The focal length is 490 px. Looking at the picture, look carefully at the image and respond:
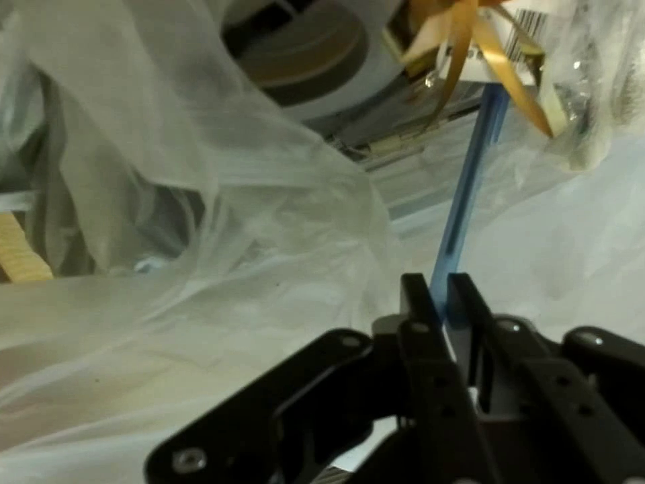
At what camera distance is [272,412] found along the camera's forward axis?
9.5 centimetres

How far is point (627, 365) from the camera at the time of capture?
10.6cm

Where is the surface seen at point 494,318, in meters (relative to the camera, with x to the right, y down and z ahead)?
(0.046, 0.021, 0.130)

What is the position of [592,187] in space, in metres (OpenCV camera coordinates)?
(0.144, -0.029, 0.255)

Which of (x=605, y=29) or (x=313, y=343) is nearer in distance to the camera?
(x=313, y=343)

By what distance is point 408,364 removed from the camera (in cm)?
10.3

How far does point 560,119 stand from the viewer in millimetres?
212

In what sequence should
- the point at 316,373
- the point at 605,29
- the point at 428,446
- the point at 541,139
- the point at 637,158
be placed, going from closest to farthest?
the point at 428,446 → the point at 316,373 → the point at 605,29 → the point at 541,139 → the point at 637,158

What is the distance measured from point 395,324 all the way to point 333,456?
0.040m

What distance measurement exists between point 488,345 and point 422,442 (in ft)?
0.165

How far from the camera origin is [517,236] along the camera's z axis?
26.0 cm

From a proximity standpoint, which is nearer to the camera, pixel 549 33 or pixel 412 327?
pixel 412 327

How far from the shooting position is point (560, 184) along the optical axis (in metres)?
0.247

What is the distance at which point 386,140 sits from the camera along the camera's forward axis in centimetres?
21.2

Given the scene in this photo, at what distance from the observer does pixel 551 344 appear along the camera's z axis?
125mm

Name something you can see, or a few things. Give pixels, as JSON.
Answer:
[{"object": "white plastic bag", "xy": [294, 268]}]

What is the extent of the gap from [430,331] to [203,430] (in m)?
0.060
